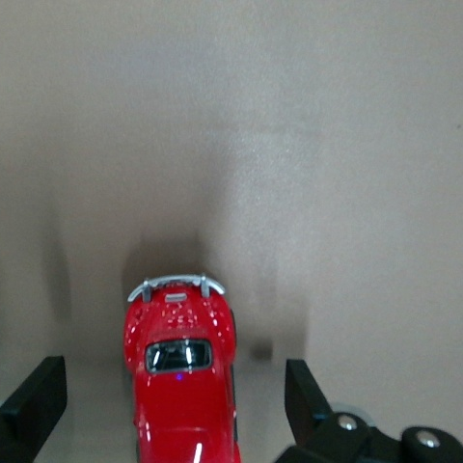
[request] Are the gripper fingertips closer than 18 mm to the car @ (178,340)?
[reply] No.
